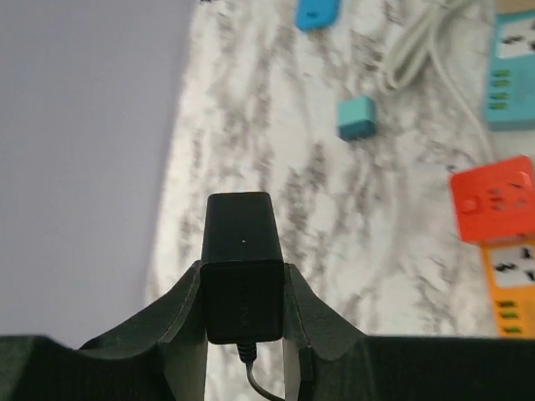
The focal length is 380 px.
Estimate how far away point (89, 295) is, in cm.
64.3
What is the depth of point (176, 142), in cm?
71.5
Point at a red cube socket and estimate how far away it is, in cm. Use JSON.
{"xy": [498, 203], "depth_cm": 29.4}
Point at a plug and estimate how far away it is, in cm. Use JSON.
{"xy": [240, 274], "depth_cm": 11.8}
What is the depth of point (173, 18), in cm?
71.5
